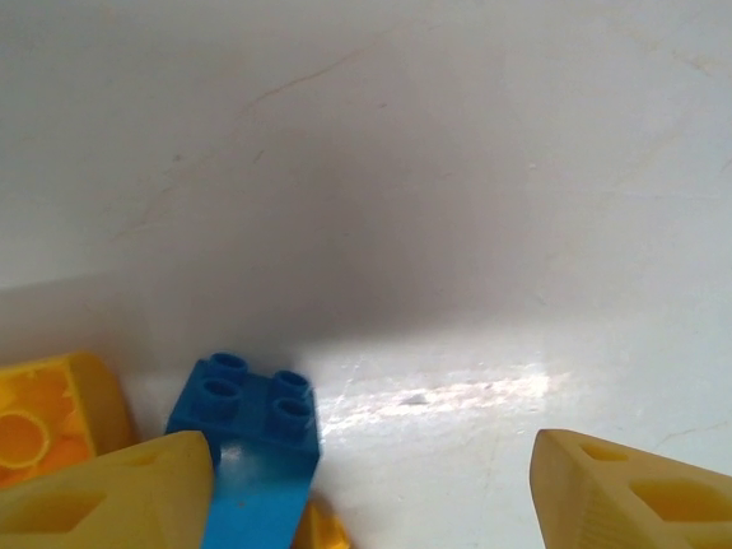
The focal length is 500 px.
Along the viewing axis, the surface at (351,533) lies beyond the surface at (51,349) by 2.3 cm.
Between the yellow brick seen at (31,412) and the surface at (588,310), the one lying at greater depth is the surface at (588,310).
Relative to the camera, the blue brick seen at (247,412) sits at a depth of 10.7 cm.
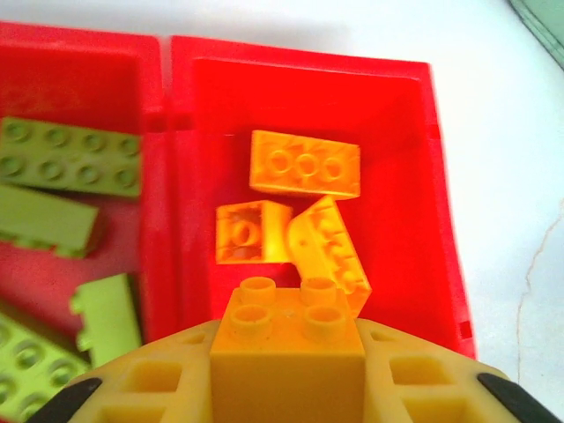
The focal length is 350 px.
Between the surface at (285,246) and the surface at (548,32), the one lying at greater depth is the surface at (548,32).
Relative to the camera, the yellow-orange lego seen at (288,339) sits at a depth of 7.2 cm.
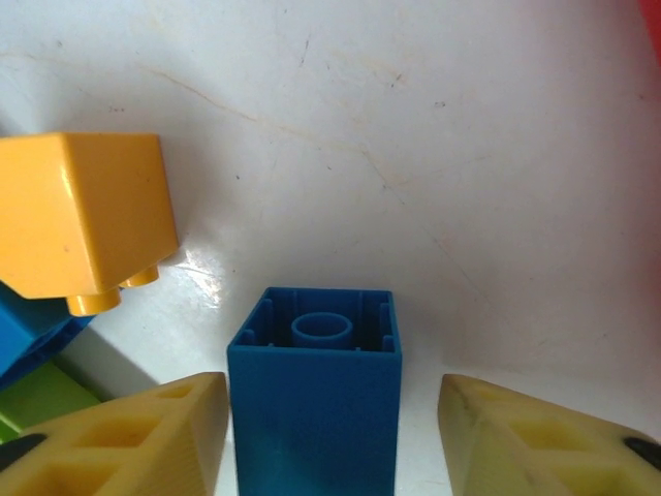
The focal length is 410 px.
Relative to the camera, the blue brick seen at (313,413) sits at a depth of 7.7 cm.
